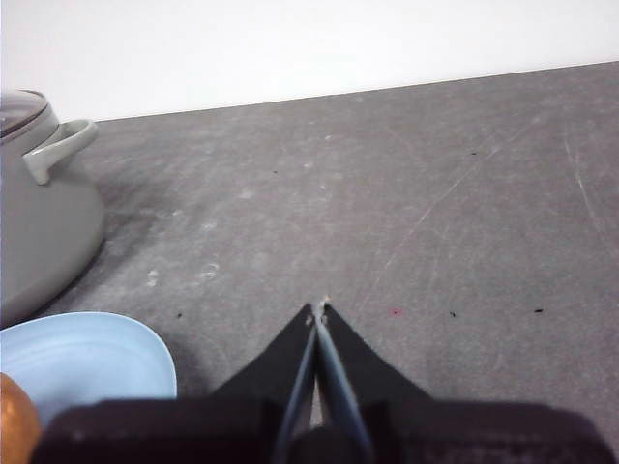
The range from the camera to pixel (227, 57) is 0.714 meters.
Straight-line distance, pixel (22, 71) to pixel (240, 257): 0.672 meters.
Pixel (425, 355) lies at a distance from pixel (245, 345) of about 0.115 meters.
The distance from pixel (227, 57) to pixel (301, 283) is 0.518 meters.
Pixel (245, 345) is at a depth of 0.288 meters.
